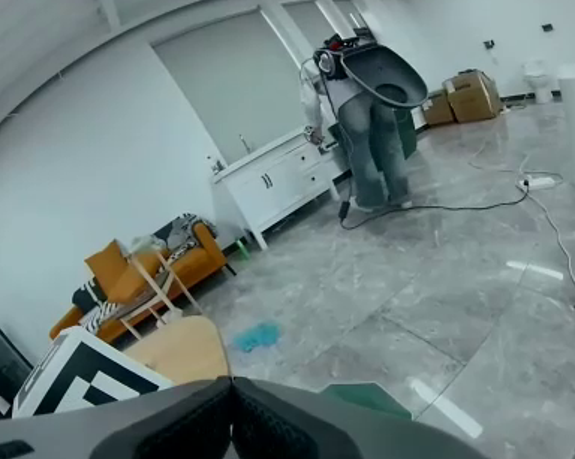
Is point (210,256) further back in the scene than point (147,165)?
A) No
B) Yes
A

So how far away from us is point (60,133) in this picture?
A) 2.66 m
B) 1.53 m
B

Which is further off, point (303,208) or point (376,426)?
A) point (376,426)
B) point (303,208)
B

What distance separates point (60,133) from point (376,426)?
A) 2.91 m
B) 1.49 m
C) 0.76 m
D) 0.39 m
A

